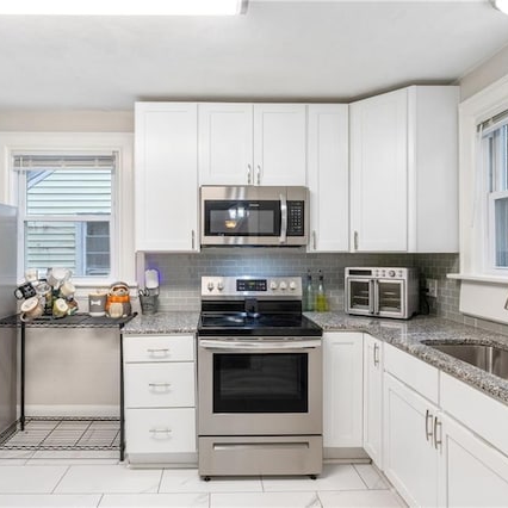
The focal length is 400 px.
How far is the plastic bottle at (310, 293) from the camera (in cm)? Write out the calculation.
Endpoints: (309, 269), (309, 311)
True size ≈ 30.9 cm
Apparent size = 311 - 269 = 42 px
Distance = focal length × true size / apparent size = 400 × 30.9 / 42 = 294.3 cm
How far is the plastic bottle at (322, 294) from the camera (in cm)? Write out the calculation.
Endpoints: (320, 271), (322, 311)
True size ≈ 29.4 cm
Apparent size = √((322 - 320)² + (311 - 271)²) = 40 px
Distance = focal length × true size / apparent size = 400 × 29.4 / 40 = 294.0 cm
